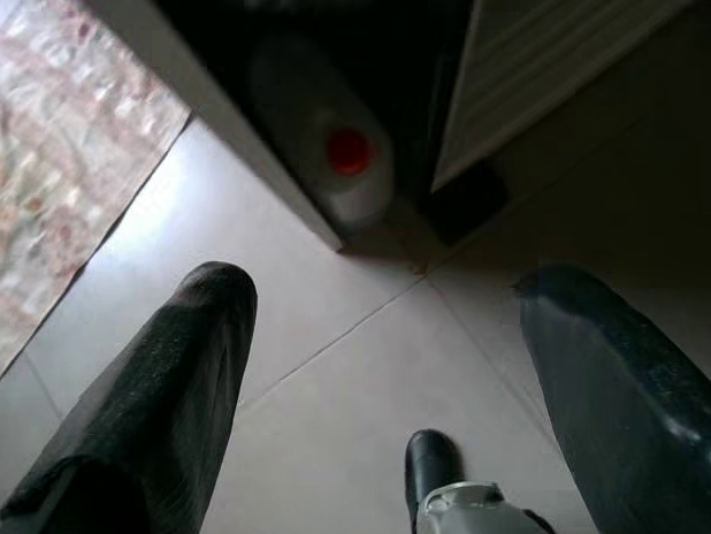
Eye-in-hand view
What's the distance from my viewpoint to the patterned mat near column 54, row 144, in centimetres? about 76.4 centimetres
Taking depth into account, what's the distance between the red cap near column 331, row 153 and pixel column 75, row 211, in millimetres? about 527 millimetres
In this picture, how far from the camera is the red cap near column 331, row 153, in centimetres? about 43.8 centimetres
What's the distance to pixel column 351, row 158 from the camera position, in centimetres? about 44.5 centimetres
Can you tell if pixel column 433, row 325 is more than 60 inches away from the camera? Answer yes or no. no
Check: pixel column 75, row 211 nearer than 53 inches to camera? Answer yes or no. yes
